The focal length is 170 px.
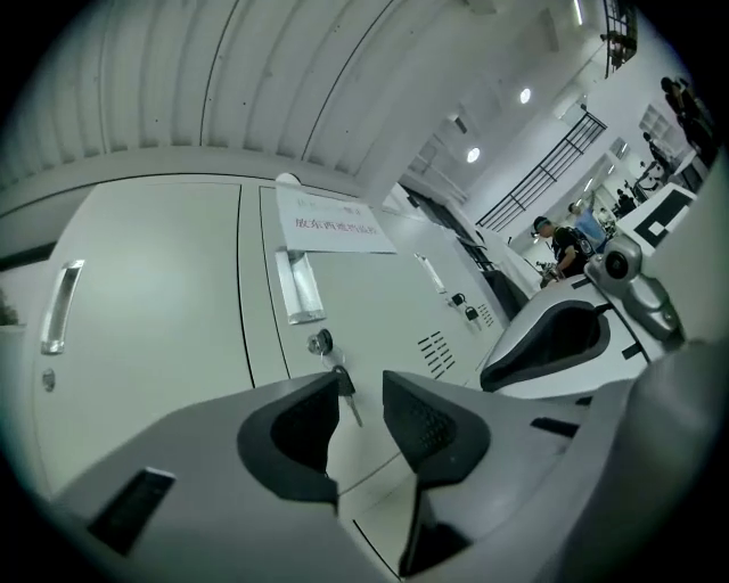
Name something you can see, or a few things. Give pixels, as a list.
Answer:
- key [343, 386]

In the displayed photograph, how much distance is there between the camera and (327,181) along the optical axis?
3.812 feet

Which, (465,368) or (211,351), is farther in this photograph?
(465,368)

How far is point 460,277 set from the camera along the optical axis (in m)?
0.465

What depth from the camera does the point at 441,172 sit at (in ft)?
13.841

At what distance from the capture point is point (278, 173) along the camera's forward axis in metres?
0.946

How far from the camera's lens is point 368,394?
16.5cm

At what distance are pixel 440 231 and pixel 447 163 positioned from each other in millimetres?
5225

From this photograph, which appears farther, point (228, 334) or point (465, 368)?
point (465, 368)

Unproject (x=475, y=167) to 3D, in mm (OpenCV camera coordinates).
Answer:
(3680, -3961, 4391)

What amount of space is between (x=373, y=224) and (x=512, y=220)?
6562 millimetres

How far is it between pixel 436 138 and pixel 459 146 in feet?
2.987

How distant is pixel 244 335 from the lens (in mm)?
138

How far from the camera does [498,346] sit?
0.332 feet

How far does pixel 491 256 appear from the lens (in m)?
1.124

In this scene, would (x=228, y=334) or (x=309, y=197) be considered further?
(x=309, y=197)

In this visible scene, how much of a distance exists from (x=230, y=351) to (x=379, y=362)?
0.508 feet

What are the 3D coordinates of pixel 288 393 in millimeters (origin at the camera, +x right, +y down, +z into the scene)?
(-37, 52, 74)
